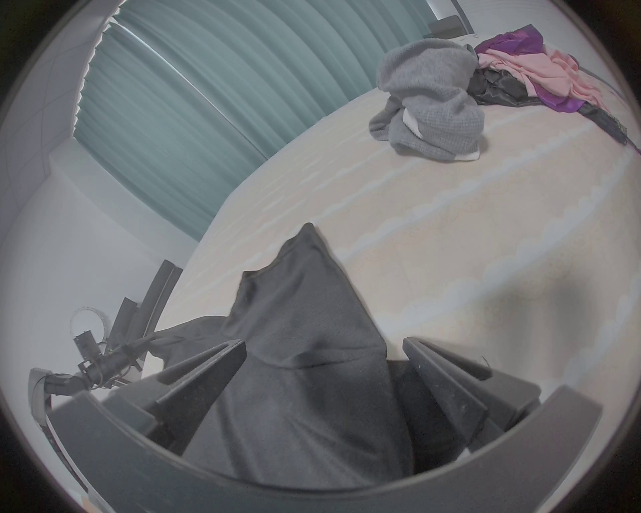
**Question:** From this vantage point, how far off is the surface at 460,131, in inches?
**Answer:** 4.2 in

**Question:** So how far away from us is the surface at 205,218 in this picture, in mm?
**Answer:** 1895 mm

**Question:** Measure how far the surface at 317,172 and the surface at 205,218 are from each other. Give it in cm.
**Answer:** 214.1 cm

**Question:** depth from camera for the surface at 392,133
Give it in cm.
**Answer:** 18.2 cm

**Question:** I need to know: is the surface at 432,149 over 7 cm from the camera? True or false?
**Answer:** true

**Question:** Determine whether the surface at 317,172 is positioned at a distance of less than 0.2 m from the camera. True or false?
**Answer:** false

